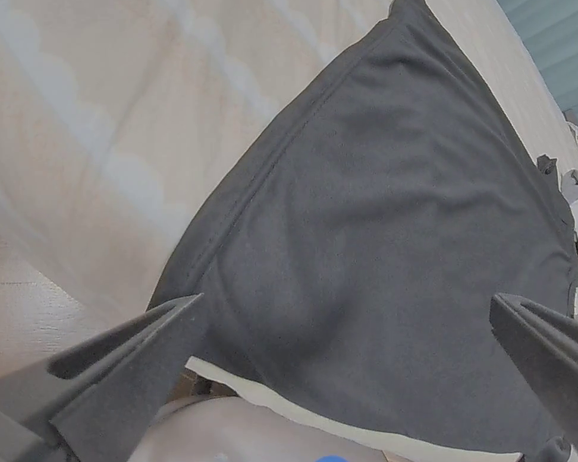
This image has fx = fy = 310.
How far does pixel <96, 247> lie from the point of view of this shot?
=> 11.7 centimeters
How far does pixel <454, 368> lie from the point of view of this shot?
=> 20.6 centimeters
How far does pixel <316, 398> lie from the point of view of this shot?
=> 15.2 centimeters
